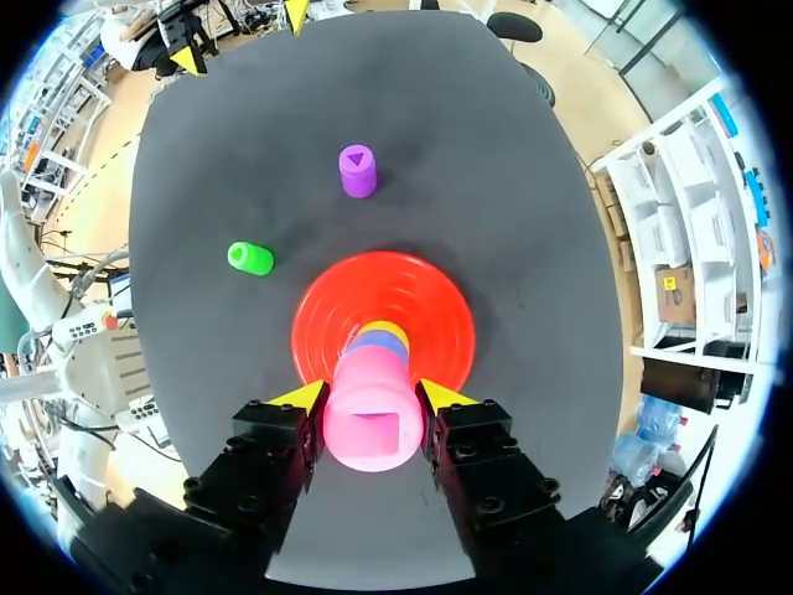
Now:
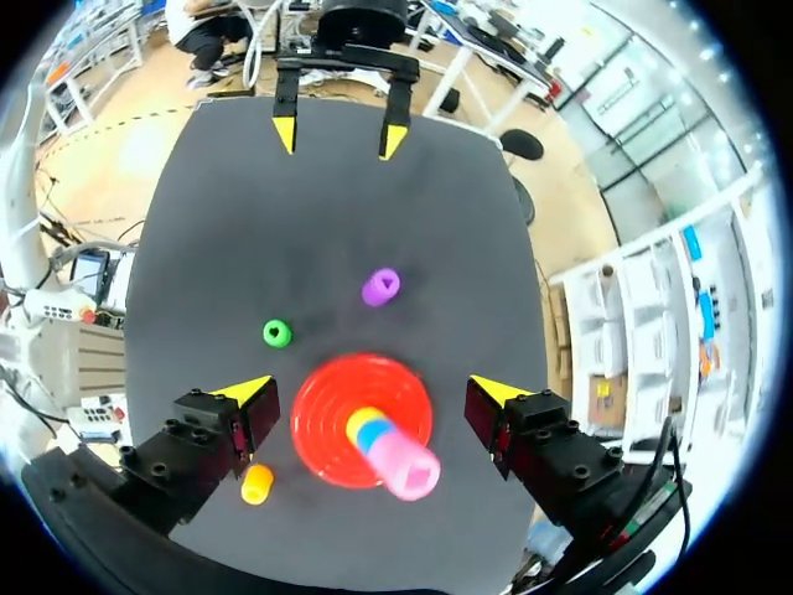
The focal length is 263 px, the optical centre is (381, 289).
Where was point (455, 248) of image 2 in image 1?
[447, 115]
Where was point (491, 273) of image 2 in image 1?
[502, 134]
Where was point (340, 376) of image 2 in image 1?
[330, 288]
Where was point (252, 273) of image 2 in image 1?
[226, 211]
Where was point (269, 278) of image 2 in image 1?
[242, 209]
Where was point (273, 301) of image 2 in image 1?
[247, 230]
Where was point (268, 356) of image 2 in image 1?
[254, 288]
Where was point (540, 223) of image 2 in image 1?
[565, 108]
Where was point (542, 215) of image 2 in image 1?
[564, 99]
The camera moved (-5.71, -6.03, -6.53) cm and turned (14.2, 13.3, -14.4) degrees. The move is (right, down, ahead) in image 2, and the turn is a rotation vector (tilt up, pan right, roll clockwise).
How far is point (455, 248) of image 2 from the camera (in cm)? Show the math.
In image 1: (447, 115)
Lens distortion: too large to triangulate
Depth: about 38.5 cm
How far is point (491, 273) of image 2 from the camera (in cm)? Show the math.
In image 1: (502, 134)
Lens distortion: too large to triangulate
Depth: about 39.2 cm
